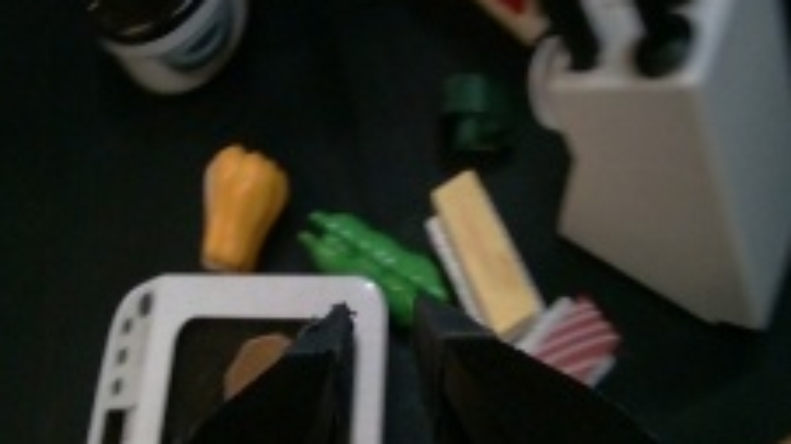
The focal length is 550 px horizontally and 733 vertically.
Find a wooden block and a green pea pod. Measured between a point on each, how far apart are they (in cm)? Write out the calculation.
Wooden block: pixel (509, 302), depth ~ 29.6 cm
Green pea pod: pixel (337, 242), depth ~ 33.4 cm
Difference across the image ~ 9.7 cm
Depth difference = 33.4 - 29.6 = 3.8 cm
Total distance = sqrt(difference across the image**2 + depth difference**2) = sqrt(9.7**2 + 3.8**2) = 10.4 cm
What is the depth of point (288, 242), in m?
0.37
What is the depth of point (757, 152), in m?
0.26
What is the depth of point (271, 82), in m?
0.41
